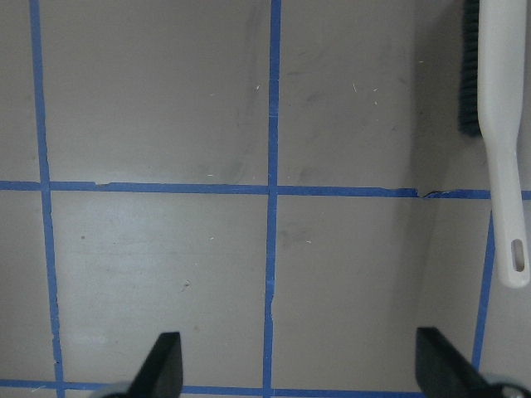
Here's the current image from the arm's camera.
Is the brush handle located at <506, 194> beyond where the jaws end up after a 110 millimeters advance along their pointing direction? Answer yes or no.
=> Yes.
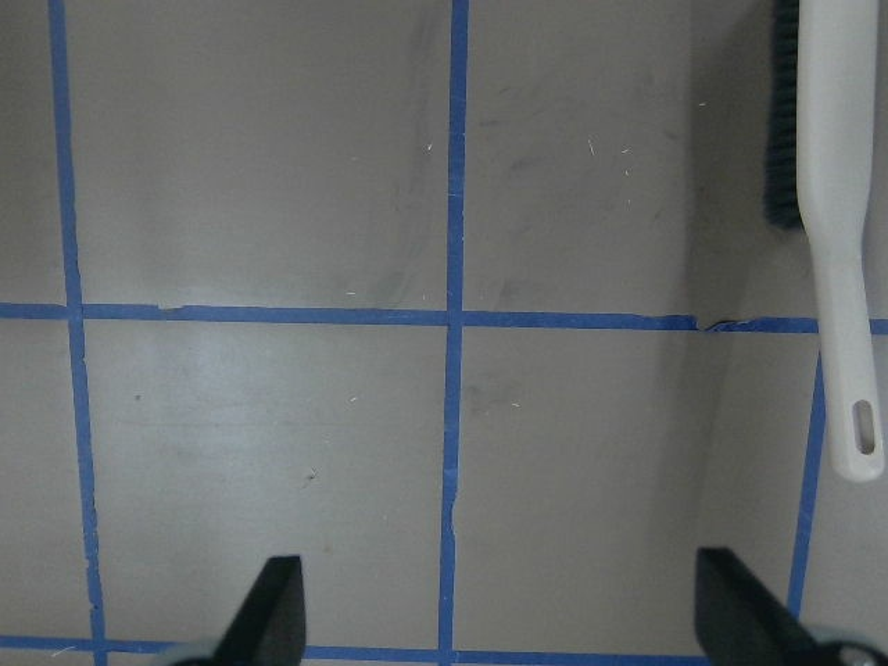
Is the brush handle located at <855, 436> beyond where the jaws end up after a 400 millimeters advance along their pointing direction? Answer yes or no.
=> No.
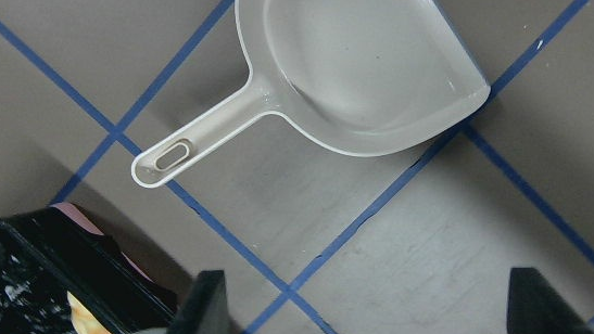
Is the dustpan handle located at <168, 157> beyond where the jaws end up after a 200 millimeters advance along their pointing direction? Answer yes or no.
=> Yes.
